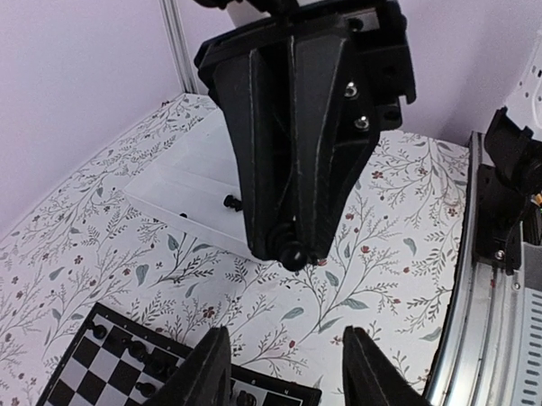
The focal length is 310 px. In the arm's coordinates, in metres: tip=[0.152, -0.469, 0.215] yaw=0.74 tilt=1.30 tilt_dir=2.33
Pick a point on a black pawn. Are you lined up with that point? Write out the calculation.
Black pawn: at (147, 388)
Going straight down, the gripper lands: below the image
Gap right in the image: about -0.148 m
Gap up in the image: about 0.010 m
Image right, in the arm's axes = (cos(yaw), sin(yaw)) = (cos(0.74), sin(0.74)) = (0.738, 0.674)
Image up, in the arm's axes = (-sin(yaw), cos(yaw)) = (-0.674, 0.738)
Move = gap right * image right + gap up * image up = -0.148 * (0.738, 0.674) + 0.010 * (-0.674, 0.738) = (-0.116, -0.092) m
Target = tip + move = (0.152, -0.469) + (-0.116, -0.092) = (0.036, -0.561) m
Distance to move = sqrt((-0.116)^2 + (-0.092)^2) = 0.148 m
Lined up (within 0.02 m)? 0.148 >= 0.02, so no
